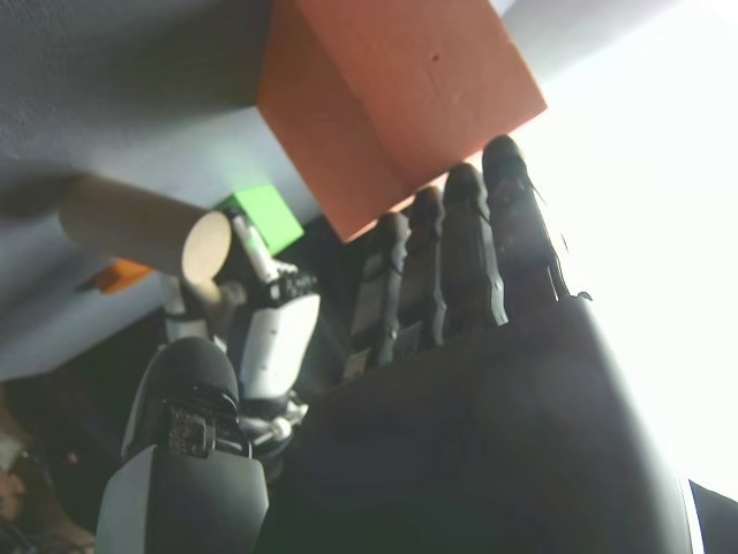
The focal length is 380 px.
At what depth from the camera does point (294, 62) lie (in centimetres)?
18.8

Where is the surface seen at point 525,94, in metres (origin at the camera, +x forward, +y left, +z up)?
(0.193, -0.066, 0.102)

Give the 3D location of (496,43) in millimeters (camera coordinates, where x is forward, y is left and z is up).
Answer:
(187, -50, 124)

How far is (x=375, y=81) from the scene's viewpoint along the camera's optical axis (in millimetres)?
171

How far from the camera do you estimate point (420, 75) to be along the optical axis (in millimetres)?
176

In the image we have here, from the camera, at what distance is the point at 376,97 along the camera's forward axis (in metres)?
0.171

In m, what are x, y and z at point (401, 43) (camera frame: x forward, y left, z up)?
(0.173, -0.003, 0.115)

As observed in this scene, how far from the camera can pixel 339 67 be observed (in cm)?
16.7

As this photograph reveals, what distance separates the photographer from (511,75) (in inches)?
7.49

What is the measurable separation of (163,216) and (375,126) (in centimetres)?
11.9

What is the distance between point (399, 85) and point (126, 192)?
153 millimetres

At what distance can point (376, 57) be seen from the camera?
0.171 meters

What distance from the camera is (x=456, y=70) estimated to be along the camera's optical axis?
181 millimetres

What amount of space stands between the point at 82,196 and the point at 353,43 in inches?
6.30

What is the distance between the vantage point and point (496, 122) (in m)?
0.188
